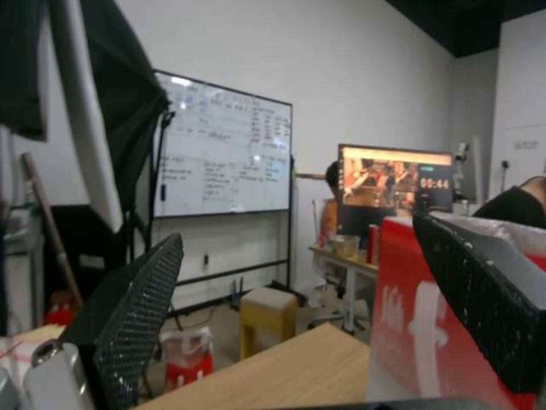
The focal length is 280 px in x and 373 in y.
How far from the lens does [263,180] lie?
2764 millimetres

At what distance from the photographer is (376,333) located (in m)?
0.39

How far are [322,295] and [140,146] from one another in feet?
7.94

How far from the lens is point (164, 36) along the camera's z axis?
87.79 inches

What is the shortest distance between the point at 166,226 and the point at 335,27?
8.625 feet

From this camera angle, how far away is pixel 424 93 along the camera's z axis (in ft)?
15.41

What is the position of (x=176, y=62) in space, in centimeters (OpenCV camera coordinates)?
(-80.4, -91.2, 230.1)

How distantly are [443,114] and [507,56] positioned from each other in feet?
3.49

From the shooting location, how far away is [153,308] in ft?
0.31

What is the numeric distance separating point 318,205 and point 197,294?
1.30 meters

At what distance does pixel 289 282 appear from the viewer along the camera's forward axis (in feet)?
10.13

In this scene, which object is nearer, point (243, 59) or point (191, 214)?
point (191, 214)

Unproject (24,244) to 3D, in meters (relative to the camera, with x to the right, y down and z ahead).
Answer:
(-1.095, 0.121, 1.207)

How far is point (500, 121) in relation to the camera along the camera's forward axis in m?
4.38

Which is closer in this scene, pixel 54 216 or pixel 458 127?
pixel 54 216

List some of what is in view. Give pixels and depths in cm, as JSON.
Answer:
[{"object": "takeout bag", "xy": [421, 336], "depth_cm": 31.8}]

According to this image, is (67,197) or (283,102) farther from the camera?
(283,102)

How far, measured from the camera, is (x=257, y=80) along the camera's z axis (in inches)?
109.00
